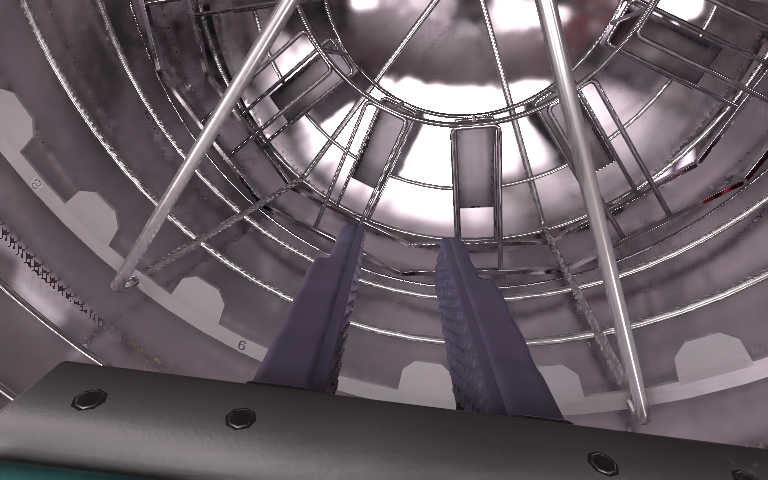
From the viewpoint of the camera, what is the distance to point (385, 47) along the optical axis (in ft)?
2.08

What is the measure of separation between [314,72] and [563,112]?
0.42 meters

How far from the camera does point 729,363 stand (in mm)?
249

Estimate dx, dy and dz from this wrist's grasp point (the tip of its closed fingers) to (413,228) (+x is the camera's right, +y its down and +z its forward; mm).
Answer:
(39, -25, 481)

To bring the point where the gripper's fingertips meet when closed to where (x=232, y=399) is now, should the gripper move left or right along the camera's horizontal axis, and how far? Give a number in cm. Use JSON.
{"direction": "left", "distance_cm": 3.3}

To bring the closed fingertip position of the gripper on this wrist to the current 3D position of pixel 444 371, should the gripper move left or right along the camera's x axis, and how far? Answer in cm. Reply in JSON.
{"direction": "right", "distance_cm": 3.2}

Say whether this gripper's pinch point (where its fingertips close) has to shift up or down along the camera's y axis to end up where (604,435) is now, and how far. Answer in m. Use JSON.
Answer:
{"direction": "down", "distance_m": 0.027}

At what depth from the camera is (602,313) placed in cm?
40.8

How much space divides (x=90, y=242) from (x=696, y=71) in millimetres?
612

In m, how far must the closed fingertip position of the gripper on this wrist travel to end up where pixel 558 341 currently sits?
0.21

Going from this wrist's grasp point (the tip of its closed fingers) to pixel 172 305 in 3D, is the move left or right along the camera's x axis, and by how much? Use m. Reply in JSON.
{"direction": "left", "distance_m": 0.159}

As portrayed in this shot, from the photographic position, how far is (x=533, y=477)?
0.213 feet

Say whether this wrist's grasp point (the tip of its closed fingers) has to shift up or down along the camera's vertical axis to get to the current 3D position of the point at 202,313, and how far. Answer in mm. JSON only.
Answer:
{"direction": "down", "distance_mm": 45}

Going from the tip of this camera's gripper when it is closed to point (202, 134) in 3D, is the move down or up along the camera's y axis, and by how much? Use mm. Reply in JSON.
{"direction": "up", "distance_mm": 64}

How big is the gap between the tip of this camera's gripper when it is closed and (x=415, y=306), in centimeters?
28.0

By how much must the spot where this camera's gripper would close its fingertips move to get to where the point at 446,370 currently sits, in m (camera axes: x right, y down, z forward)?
(0.034, 0.079, 0.077)

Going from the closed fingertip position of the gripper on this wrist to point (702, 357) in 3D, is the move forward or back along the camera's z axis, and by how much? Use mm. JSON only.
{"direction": "forward", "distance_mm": 42}

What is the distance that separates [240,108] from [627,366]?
1.791 ft

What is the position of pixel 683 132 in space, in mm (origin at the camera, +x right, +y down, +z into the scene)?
(400, -144, 575)

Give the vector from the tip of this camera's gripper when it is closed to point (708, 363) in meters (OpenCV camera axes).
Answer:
(0.181, 0.065, 0.043)
